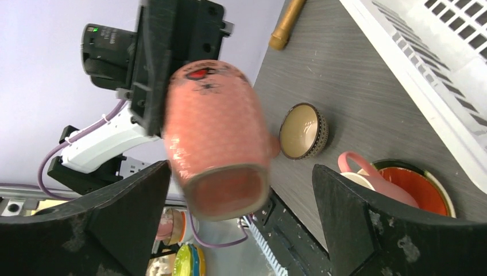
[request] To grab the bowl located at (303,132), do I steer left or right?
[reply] Right.
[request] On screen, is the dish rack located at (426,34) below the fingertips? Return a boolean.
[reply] False.
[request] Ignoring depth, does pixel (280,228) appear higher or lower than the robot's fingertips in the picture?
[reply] Lower.
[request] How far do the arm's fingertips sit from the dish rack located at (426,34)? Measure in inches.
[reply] 14.5 inches.
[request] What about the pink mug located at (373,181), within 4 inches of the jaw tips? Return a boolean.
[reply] False
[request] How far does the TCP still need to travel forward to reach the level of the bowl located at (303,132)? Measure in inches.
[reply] 9.0 inches.
